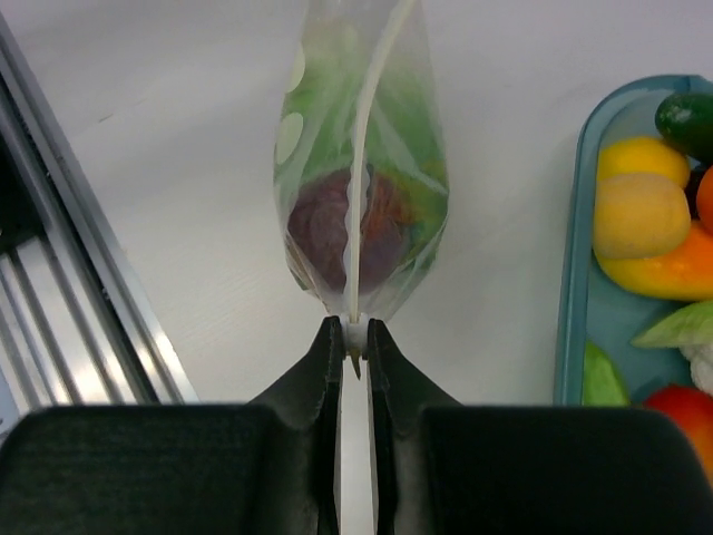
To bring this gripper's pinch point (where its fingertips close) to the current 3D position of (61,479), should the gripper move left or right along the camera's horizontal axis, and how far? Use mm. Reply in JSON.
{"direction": "left", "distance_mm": 20}

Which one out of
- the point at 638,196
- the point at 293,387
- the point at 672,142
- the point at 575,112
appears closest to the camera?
the point at 293,387

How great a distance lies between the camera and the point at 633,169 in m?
0.33

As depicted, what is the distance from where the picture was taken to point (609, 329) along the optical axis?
1.182ft

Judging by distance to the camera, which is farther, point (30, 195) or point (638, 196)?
point (30, 195)

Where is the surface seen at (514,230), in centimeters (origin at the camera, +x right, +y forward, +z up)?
(13.7, 38.8, 3.8)

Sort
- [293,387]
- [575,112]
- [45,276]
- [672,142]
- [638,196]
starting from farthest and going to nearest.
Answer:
[575,112], [45,276], [672,142], [638,196], [293,387]

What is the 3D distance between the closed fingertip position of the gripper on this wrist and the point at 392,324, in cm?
22.3

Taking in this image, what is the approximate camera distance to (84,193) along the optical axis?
0.41 m

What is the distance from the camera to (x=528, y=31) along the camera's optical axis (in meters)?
0.44

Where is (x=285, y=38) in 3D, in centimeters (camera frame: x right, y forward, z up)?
(-7.7, 44.2, 23.8)

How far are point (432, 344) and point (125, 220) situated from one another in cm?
29.8

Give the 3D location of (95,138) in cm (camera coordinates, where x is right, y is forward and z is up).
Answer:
(-25.7, 41.8, 12.9)

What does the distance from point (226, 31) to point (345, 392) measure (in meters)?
0.38

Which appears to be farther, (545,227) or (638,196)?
(545,227)

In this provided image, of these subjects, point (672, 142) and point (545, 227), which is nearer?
point (672, 142)

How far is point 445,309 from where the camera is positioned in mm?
372

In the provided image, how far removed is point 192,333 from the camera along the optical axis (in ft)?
1.22

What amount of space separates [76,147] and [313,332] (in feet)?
0.96

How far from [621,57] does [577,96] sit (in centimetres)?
6.6

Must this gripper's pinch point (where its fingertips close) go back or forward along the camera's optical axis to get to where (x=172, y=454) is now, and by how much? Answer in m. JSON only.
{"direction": "back", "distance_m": 0.117}

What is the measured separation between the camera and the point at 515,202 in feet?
1.29

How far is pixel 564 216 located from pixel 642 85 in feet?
0.38

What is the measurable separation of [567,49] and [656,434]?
50.0 centimetres

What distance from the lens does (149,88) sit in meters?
0.43

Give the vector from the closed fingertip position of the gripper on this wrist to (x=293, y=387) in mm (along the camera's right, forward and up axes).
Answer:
(-12, -62, -4)

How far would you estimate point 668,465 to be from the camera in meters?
0.03
